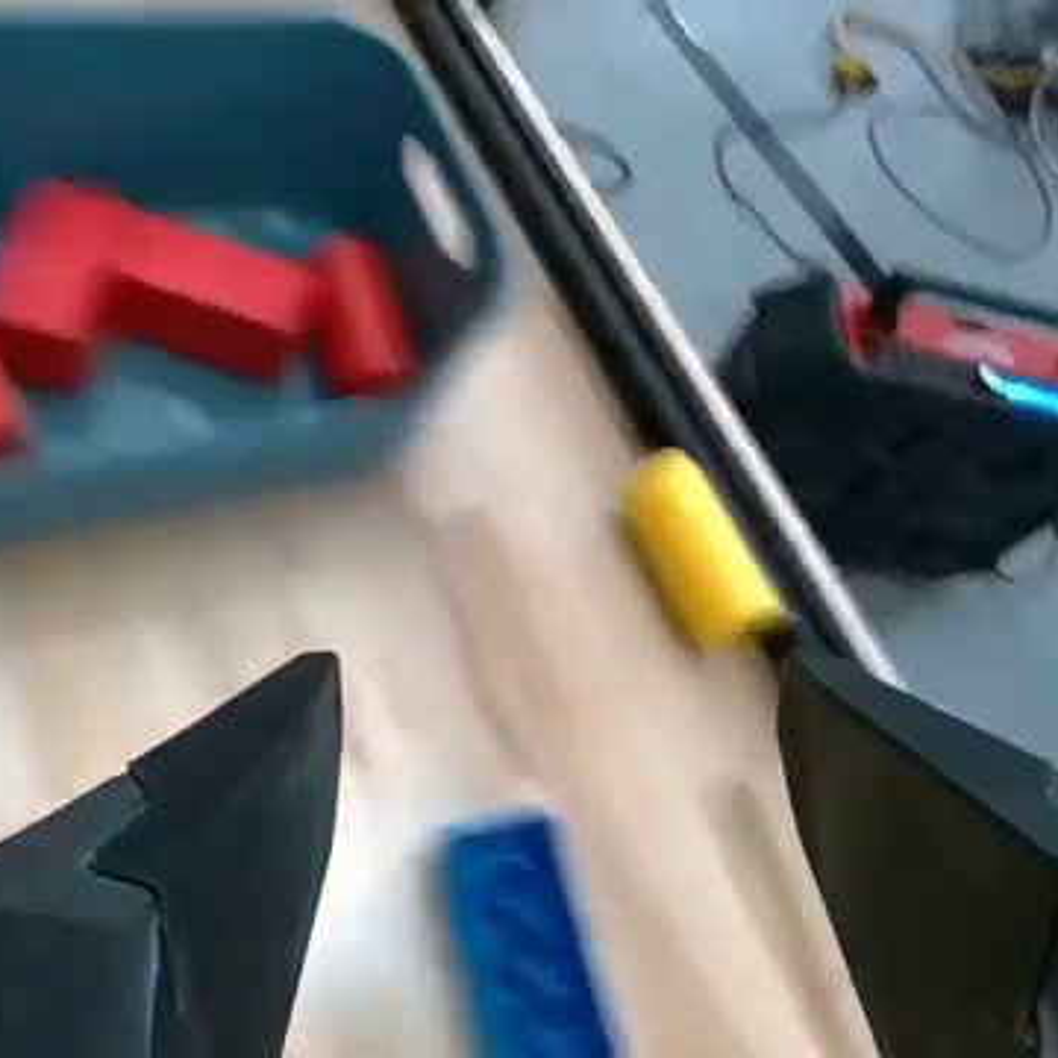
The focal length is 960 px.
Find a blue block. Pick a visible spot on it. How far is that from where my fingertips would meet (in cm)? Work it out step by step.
Where the fingertips would meet: pixel (555, 701), depth: about 10.9 cm
Blue block: pixel (539, 1003), depth: about 23.4 cm
Forward = object depth - fingertip depth = 23.4 - 10.9 = 12.5 cm
Right of the fingertips: about 0.8 cm
Down from the fingertips: about 9.6 cm
Distance = sqrt(forward^2 + right^2 + down^2) = sqrt(12.5^2 + 0.8^2 + 9.6^2) = 15.8 cm
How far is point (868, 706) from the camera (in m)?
0.088
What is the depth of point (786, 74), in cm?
213.5
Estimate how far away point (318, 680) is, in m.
0.096
